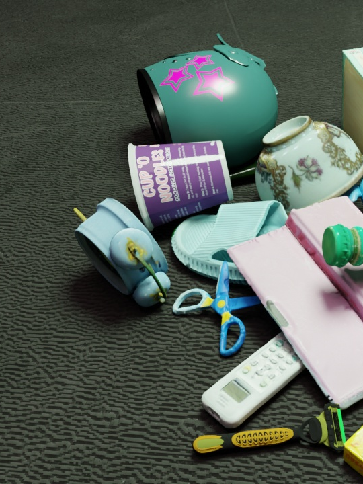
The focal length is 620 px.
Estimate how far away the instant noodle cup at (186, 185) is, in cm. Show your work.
Edges: (132, 184), (231, 184)
True size parallel to the image plane: about 13.6 cm
Size in the image = 231 - 132 = 99 px
Depth = focal length * true size / size in the image = 620 * 13.6 / 99 = 85.2 cm
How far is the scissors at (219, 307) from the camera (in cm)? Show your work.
Edges: (180, 294), (241, 347)
True size parallel to the image plane: about 9.3 cm
Size in the image = sqrt((241 - 180)^2 + (347 - 294)^2) = 81 px
Depth = focal length * true size / size in the image = 620 * 9.3 / 81 = 71.2 cm
